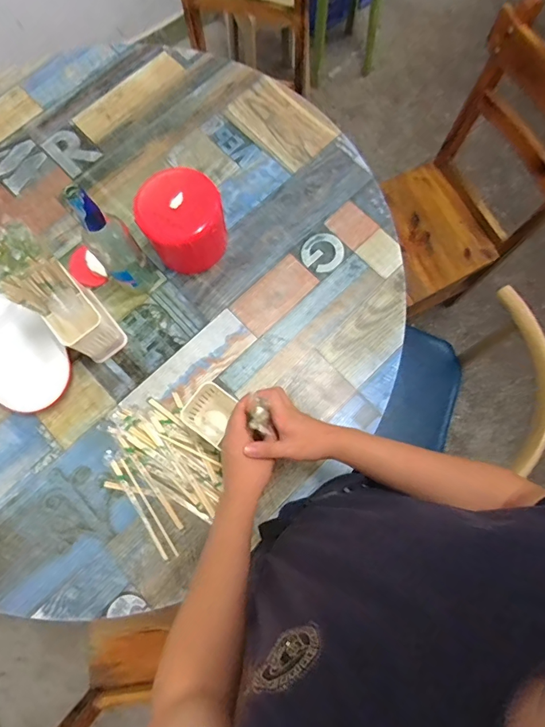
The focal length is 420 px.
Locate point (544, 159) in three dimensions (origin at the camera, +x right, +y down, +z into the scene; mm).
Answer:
(633, -474, 978)

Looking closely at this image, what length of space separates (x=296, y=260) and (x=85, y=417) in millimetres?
500

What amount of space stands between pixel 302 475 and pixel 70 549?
42.1 centimetres

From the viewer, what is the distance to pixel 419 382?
111.7 cm

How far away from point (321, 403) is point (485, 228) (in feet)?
2.668

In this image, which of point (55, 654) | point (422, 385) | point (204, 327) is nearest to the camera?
point (204, 327)

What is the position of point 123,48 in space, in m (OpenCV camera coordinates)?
(-0.339, -0.713, 0.951)

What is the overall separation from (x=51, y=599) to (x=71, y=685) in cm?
92.4

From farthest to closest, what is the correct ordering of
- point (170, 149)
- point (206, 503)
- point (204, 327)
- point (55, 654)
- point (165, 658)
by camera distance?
point (55, 654)
point (170, 149)
point (204, 327)
point (206, 503)
point (165, 658)

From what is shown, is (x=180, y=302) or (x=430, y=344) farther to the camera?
(x=430, y=344)

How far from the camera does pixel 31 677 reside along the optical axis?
133.1cm

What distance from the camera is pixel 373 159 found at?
6.048 feet

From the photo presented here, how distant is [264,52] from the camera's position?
1758 millimetres

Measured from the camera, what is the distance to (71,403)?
0.775 meters

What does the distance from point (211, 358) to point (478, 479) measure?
1.622 feet

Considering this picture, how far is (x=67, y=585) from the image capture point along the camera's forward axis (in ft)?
2.345

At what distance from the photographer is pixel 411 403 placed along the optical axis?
110.8cm

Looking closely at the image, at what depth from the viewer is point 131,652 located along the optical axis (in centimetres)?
97.8

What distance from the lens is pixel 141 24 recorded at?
5.410 ft

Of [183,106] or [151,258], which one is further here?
[183,106]

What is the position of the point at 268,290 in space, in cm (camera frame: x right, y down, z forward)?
(-0.8, -14.2, 82.2)

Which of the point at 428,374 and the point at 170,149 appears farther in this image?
the point at 428,374

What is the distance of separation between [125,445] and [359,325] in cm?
48.2
